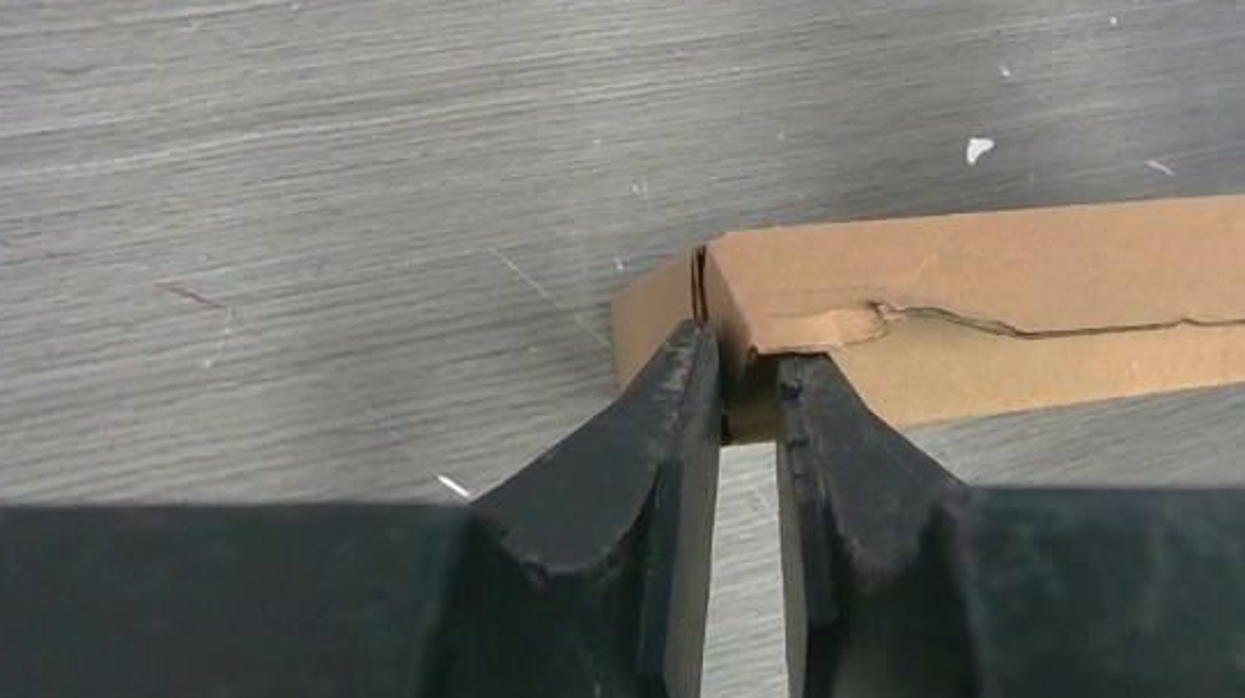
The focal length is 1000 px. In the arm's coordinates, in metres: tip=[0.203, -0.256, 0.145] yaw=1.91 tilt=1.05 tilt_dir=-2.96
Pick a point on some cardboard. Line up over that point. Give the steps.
Cardboard: at (984, 313)
Going straight down, the gripper lands at: (740, 356)
Gap right in the picture ~ 0.039 m
Gap up in the picture ~ 0.008 m
Picture right, in the arm's axes = (cos(yaw), sin(yaw)) = (cos(1.91), sin(1.91)) = (-0.333, 0.943)
Picture up, in the arm's axes = (-sin(yaw), cos(yaw)) = (-0.943, -0.333)
Move = gap right * picture right + gap up * picture up = 0.039 * (-0.333, 0.943) + 0.008 * (-0.943, -0.333) = (-0.021, 0.034) m
Target = tip + move = (0.203, -0.256) + (-0.021, 0.034) = (0.182, -0.222) m
Distance to move = sqrt((-0.021)**2 + 0.034**2) = 0.040 m
Lined up to begin with (within 0.02 m)? 0.040 >= 0.02, so no
